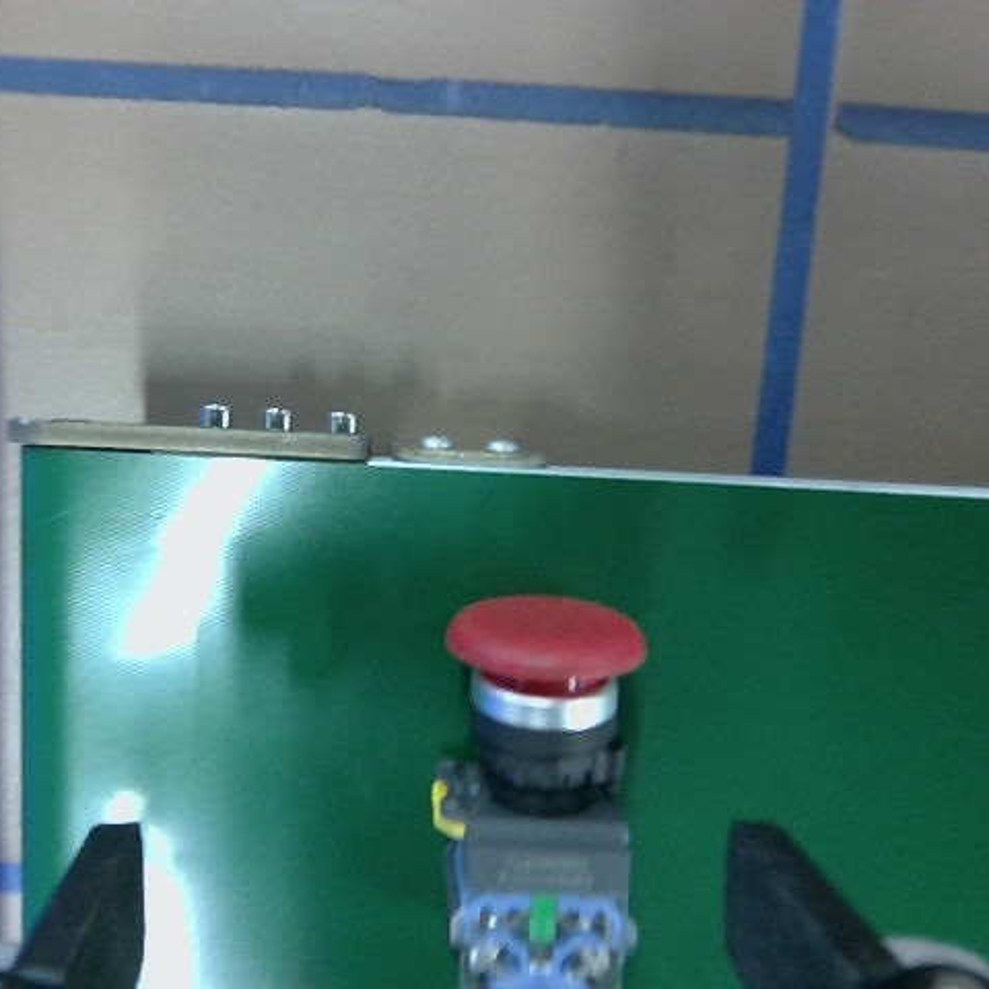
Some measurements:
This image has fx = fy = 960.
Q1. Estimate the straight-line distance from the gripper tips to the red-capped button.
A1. approximately 2.2 inches

